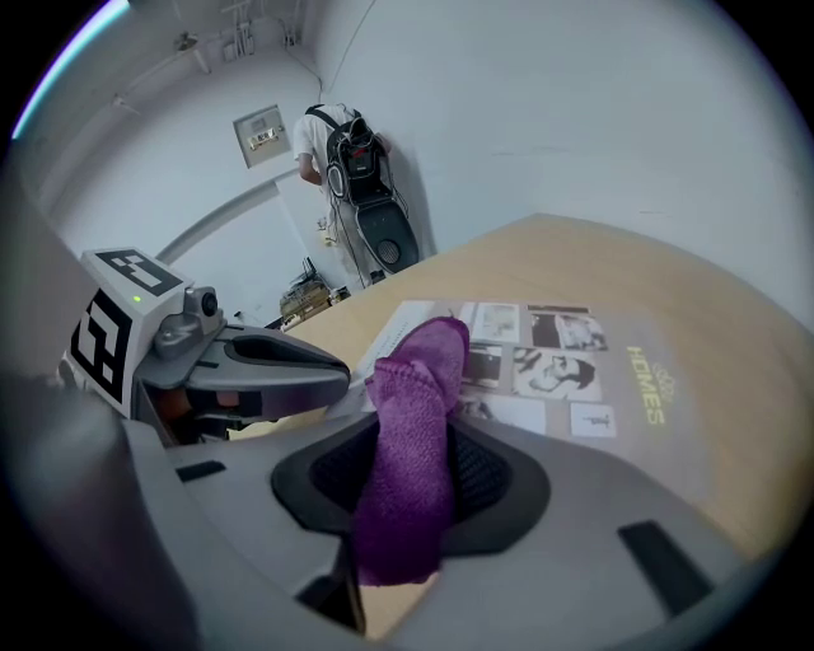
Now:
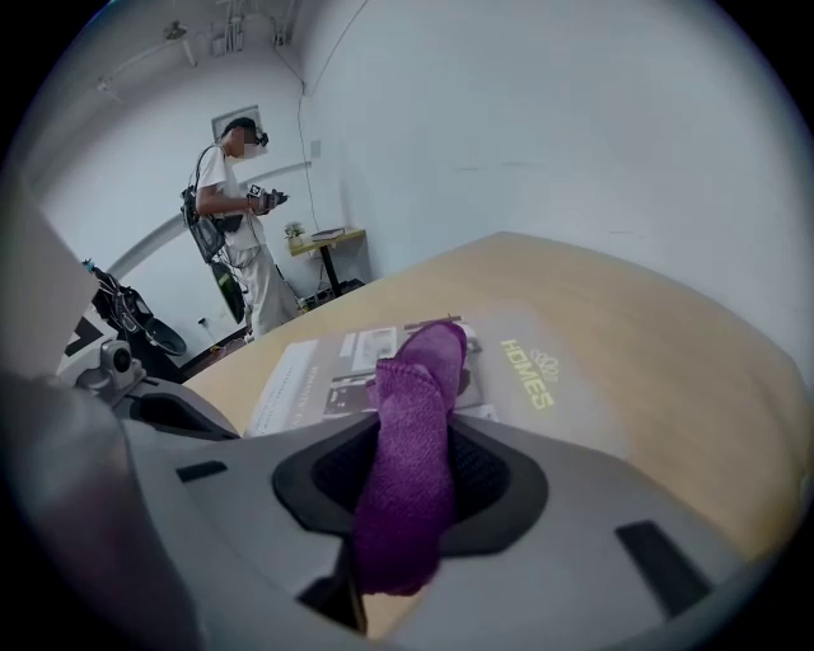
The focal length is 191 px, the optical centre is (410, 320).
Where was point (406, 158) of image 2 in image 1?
[440, 145]
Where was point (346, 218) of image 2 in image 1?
hidden
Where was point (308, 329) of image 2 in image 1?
[377, 298]
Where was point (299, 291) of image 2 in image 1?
[331, 282]
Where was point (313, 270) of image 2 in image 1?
[344, 262]
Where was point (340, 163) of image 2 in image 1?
hidden
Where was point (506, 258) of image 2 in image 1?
[550, 237]
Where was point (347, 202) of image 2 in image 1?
hidden
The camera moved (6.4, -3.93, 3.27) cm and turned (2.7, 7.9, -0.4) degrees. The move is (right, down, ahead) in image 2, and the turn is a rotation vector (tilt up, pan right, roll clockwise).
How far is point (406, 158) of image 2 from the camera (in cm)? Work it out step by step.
Same point in image 1: (440, 145)
Lens distortion: too large to triangulate
Depth ≈ 76.5 cm
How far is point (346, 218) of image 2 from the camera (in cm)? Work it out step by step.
Same point in image 1: hidden, so can't triangulate
Depth ≈ 169.9 cm
